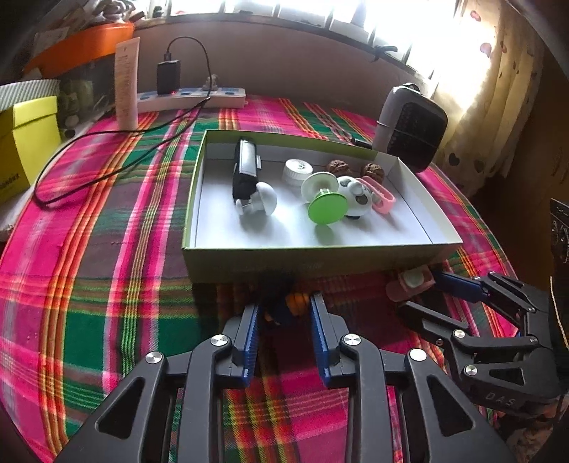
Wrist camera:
How far is the green-and-white spool near (325,199) beyond the shallow green box near (302,265) as seen from the camera?
1) 3.0 cm
2) 12.3 cm
3) 1.5 cm
4) 6.1 cm
Answer: 1)
How far is the power strip near (192,97) beyond the upright tube near (126,85) as seen from the camera?
1) 23.7 cm
2) 5.8 cm
3) 11.7 cm
Answer: 3)
How far is the surface at (347,72) beyond the surface at (304,380) as seen from the camera?
1) 34.7 cm
2) 59.8 cm
Answer: 1)
How far is the surface at (209,110) beyond the surface at (205,192) as seen from the camera?
1) 23.2 cm
2) 13.3 cm
3) 71.0 cm
4) 40.6 cm
Answer: 2)
